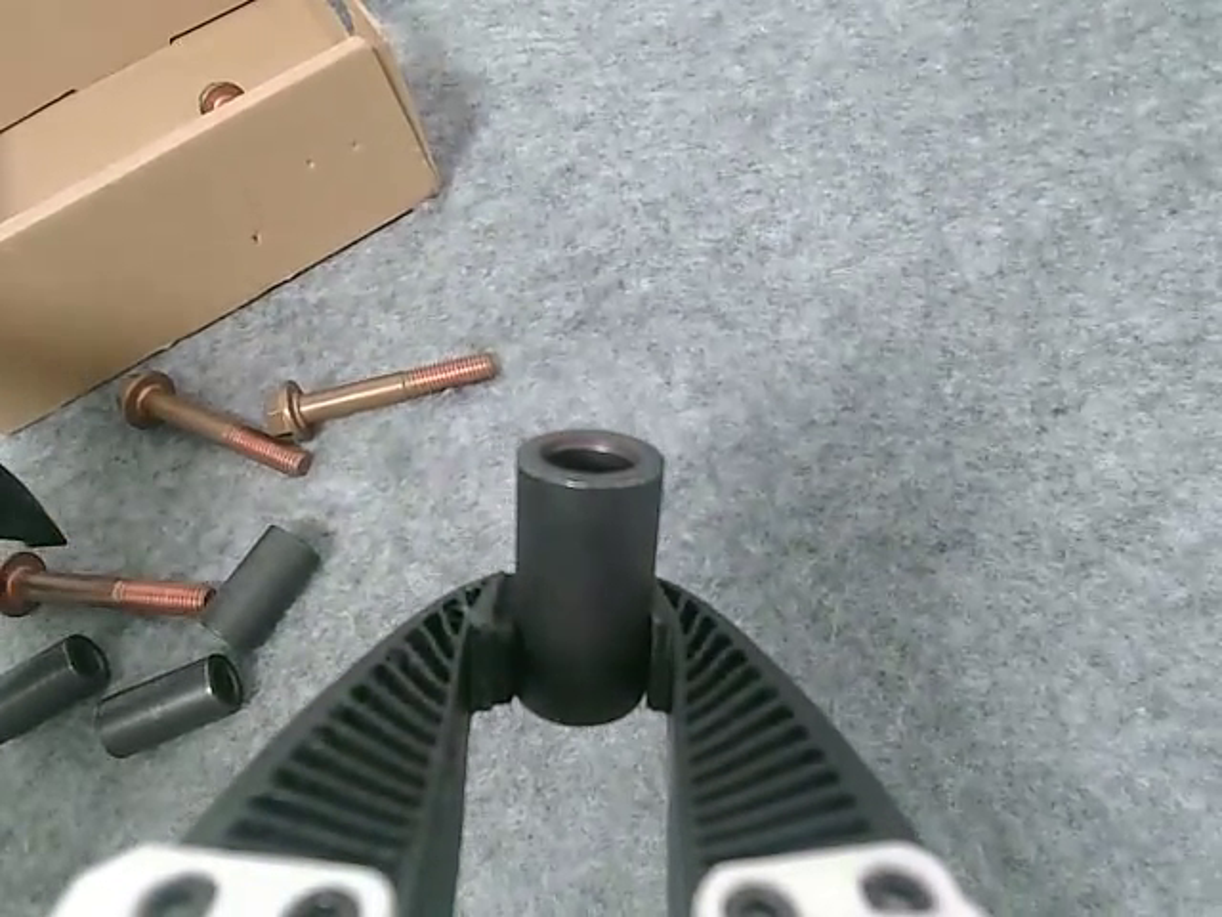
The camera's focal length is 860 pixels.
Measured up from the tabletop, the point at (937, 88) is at 0 cm.
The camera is 23 cm above the tabletop.
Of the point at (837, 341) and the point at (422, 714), the point at (422, 714) is higher.
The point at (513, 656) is 12 cm above the tabletop.
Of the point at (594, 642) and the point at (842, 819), the point at (594, 642) is lower.
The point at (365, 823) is 15 cm above the tabletop.
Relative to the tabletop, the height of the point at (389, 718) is 14 cm.
